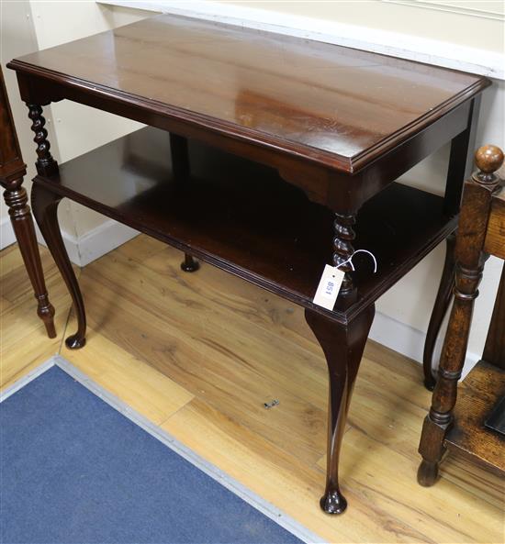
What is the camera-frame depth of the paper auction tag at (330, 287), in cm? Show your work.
Opposite edges: (336, 267), (322, 307)
Real span parallel to the image plane ≈ 7.0 cm
Apparent span = sqrt((336 - 322)^2 + (307 - 267)^2) = 42 px
Focal length ≈ 700 px
Distance from the camera = focal length * real span / apparent span = 700 * 7.0 / 42 = 116.7 cm
